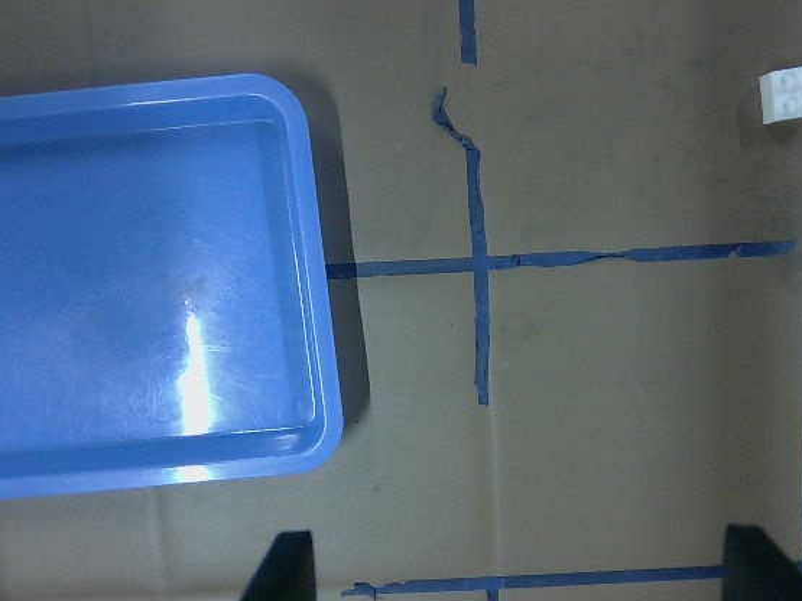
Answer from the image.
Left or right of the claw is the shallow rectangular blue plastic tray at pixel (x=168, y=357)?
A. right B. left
B

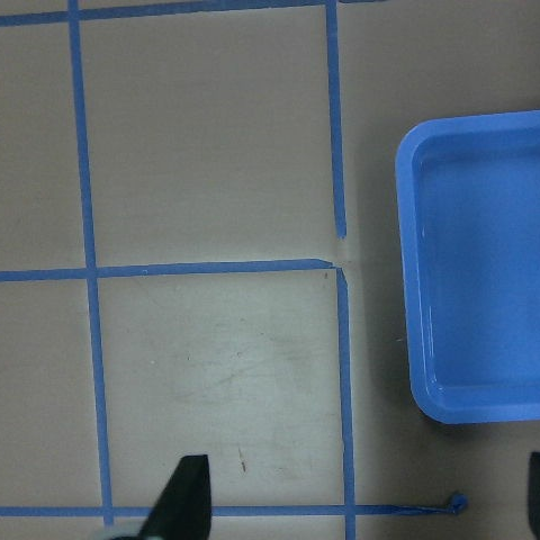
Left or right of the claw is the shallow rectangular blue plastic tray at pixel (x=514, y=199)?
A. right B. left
A

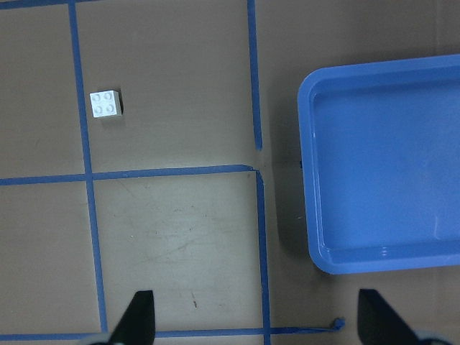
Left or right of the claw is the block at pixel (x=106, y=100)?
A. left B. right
A

